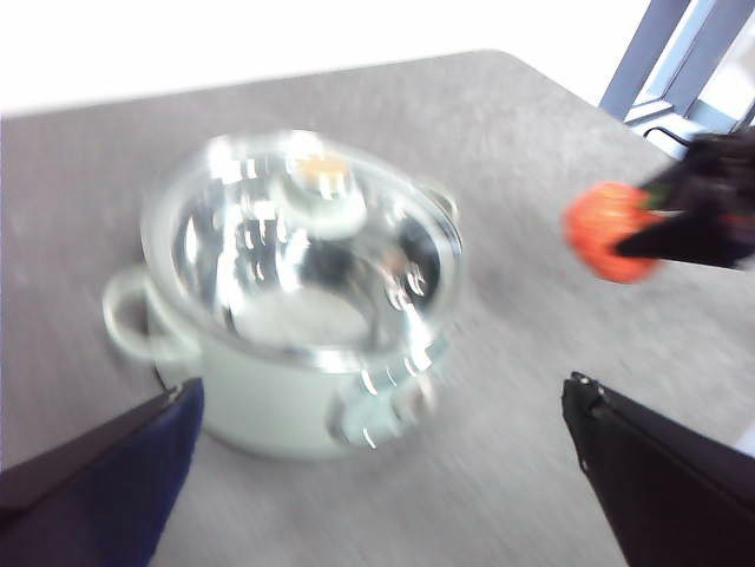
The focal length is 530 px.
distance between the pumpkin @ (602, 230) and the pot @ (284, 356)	0.263 metres.
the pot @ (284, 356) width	0.226 metres.
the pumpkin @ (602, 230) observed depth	0.420 metres.
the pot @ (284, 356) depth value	0.327 metres.
